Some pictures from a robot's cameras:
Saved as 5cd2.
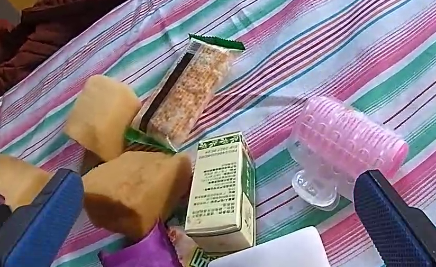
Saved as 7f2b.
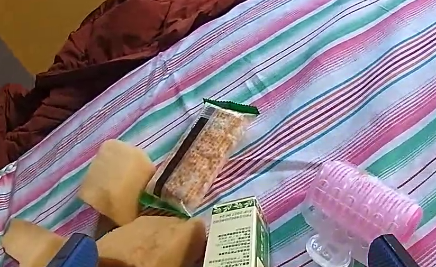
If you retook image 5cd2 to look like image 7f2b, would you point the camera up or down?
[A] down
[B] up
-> [B]
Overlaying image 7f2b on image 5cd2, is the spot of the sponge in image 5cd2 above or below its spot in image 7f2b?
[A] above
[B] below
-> [A]
